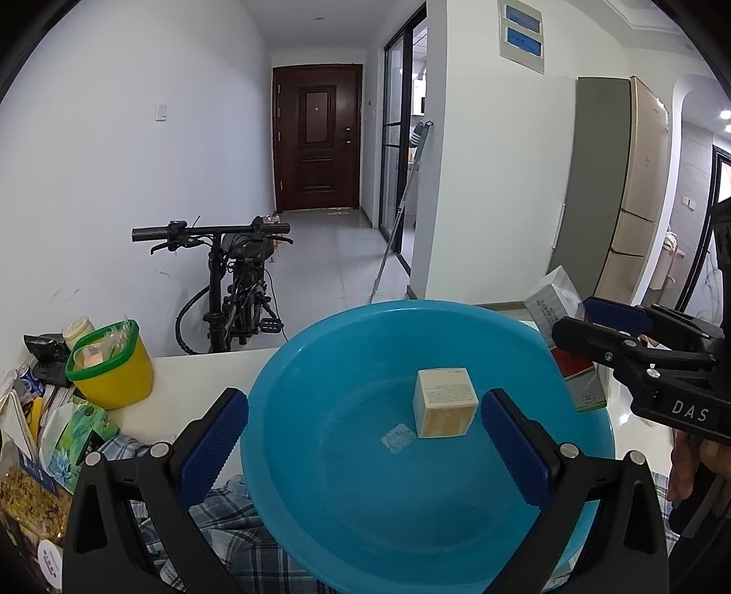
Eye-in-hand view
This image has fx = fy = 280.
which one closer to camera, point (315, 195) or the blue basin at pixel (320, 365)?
The blue basin at pixel (320, 365).

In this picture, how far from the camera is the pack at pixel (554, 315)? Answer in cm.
Approx. 13 cm.

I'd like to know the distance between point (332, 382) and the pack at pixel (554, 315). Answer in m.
Approx. 0.25 m.

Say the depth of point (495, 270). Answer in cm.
Approx. 165 cm.

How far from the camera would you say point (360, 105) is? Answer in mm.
Approx. 3061 mm.

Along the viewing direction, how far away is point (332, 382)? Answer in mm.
Approx. 316 mm.

